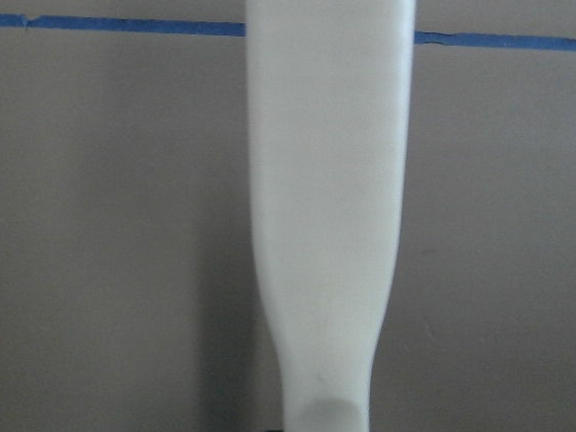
Pixel (561,140) is at a depth of 0.382 metres.
Pixel (494,165) appears at a camera distance of 0.385 metres.
Checking pixel (341,285) against pixel (408,307), the one with less depth is pixel (341,285).
Along the camera's viewing axis, pixel (388,147) is 0.118 metres out.
Pixel (309,171) lies at roughly 0.115 metres from the camera.
The distance from the camera to pixel (520,106) is 0.378 metres.
The Euclidean distance from pixel (520,106) to pixel (309,171) measures 0.329 metres.
